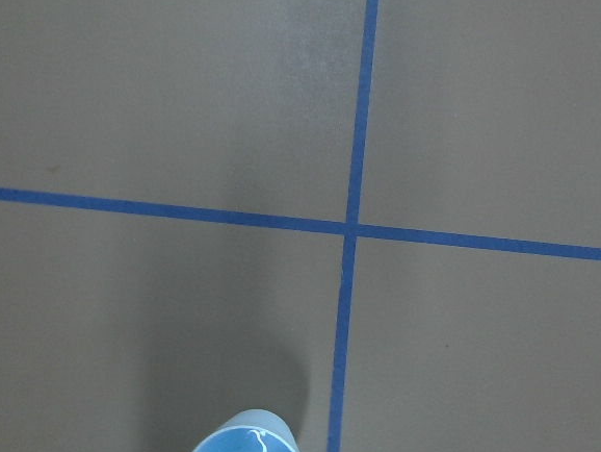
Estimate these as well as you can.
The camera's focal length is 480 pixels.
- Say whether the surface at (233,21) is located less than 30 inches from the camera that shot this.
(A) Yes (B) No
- A
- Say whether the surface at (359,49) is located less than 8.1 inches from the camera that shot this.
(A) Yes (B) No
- B
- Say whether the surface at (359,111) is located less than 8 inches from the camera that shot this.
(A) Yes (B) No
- B
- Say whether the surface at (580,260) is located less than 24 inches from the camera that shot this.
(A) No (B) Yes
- B
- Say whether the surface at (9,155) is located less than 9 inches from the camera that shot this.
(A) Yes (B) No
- B
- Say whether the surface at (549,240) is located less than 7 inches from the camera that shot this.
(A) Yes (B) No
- B
